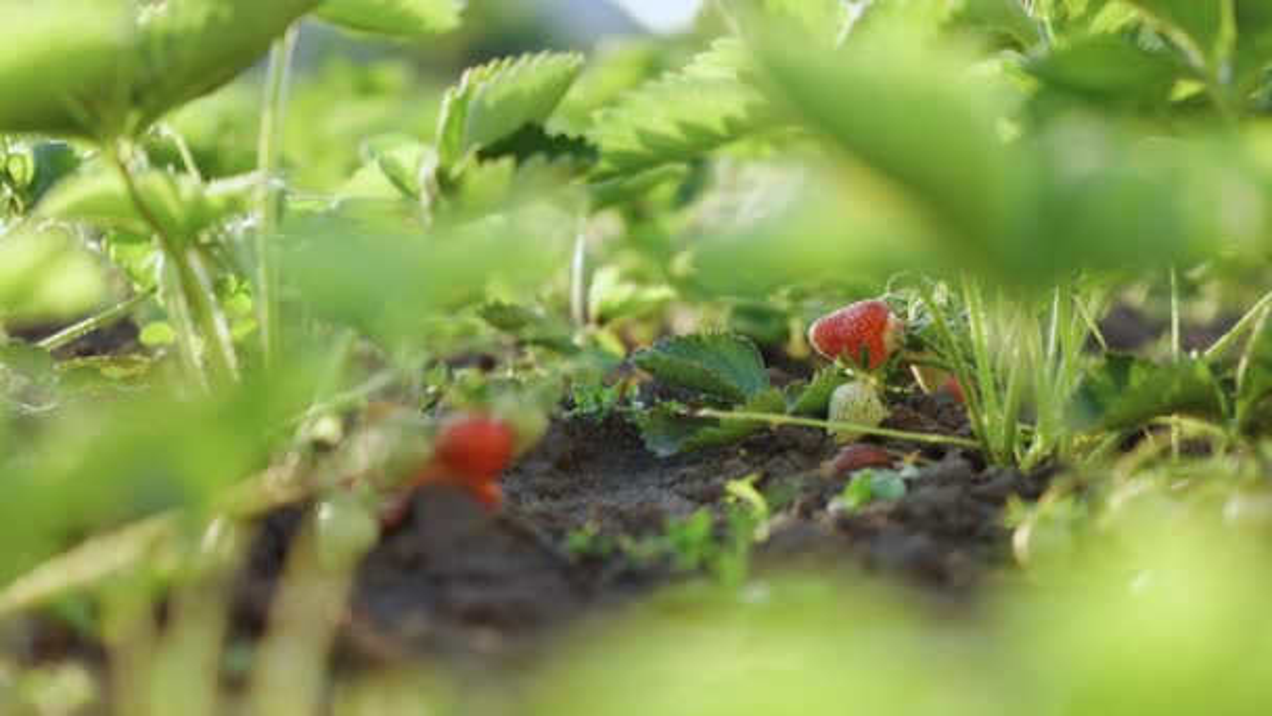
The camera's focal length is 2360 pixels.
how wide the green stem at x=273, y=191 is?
Probably around 0.005 meters.
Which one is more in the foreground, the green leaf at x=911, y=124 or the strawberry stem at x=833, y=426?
the green leaf
